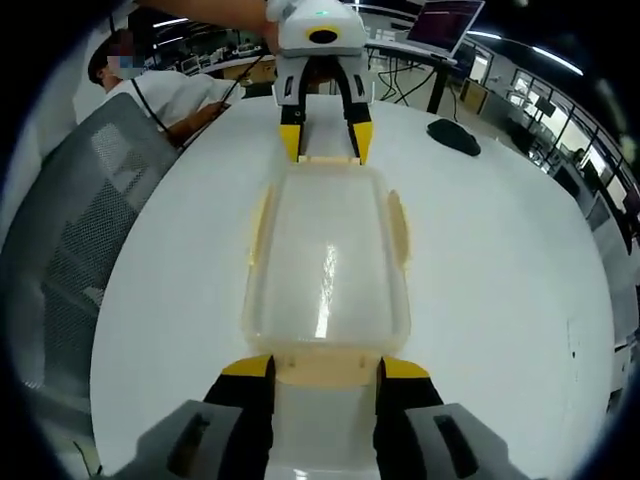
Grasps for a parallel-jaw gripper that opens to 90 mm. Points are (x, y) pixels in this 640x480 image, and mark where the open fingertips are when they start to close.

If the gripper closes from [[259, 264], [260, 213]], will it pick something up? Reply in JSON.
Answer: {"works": false, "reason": "finger_hits_object"}

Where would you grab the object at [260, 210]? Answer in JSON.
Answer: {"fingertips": [[247, 221], [280, 222]]}

